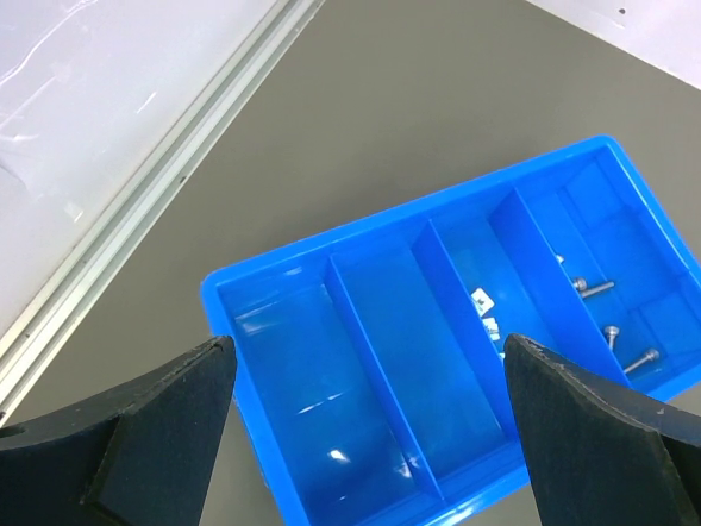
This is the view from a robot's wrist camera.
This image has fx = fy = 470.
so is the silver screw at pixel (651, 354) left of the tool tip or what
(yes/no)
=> no
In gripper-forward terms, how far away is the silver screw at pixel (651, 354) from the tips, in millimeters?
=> 135 mm
